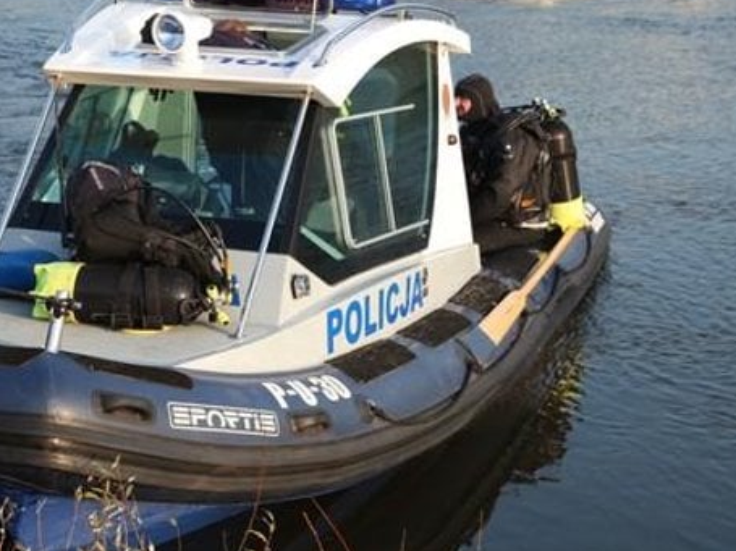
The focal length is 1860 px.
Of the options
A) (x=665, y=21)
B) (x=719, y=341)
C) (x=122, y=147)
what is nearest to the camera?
(x=122, y=147)

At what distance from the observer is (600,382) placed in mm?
10153

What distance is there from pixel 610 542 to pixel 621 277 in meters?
3.91

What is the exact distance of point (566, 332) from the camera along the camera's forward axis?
1075 cm

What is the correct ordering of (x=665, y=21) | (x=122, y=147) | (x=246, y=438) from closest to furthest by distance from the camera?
(x=246, y=438)
(x=122, y=147)
(x=665, y=21)

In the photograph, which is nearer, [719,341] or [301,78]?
[301,78]

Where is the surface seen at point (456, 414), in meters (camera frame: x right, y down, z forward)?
(0.39, 0.60, 8.19)

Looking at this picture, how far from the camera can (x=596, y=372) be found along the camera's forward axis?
10299 millimetres

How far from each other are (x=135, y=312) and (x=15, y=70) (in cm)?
1144

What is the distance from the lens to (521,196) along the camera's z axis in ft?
34.4

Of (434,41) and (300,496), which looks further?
(434,41)

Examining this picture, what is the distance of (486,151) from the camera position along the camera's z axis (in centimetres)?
1023

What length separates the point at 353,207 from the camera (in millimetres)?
8211

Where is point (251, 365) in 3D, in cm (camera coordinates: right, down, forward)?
(-45, 35, 726)

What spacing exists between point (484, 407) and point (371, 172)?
4.05 feet

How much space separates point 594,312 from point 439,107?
2.61 metres

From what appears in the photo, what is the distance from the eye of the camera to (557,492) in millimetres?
8728

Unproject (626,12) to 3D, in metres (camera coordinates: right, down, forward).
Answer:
(3.04, -3.11, 22.06)

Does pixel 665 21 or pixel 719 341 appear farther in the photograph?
pixel 665 21

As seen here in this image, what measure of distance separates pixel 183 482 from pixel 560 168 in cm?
449

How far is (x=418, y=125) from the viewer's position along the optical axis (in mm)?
8864

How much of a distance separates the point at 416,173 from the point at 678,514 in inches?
76.7

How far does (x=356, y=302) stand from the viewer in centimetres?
790
